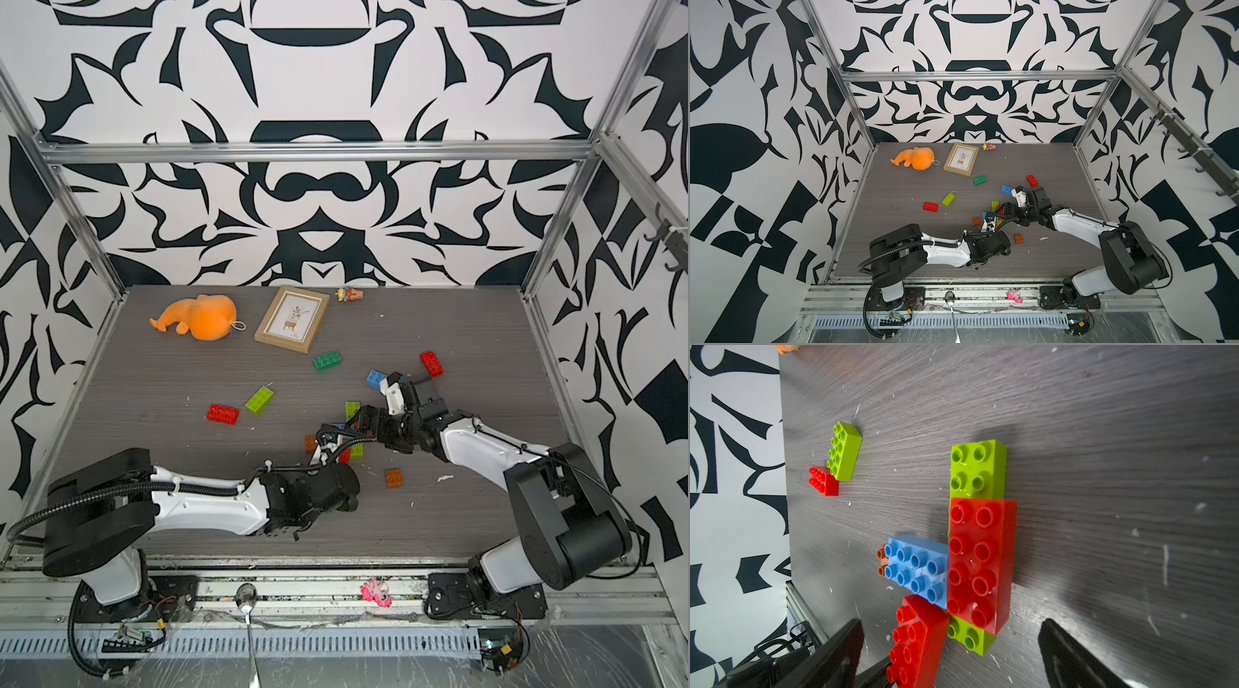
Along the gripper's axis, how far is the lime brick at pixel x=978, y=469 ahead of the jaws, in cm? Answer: 5 cm
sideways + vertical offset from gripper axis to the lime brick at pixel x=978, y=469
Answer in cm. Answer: right: 1 cm / up: 6 cm
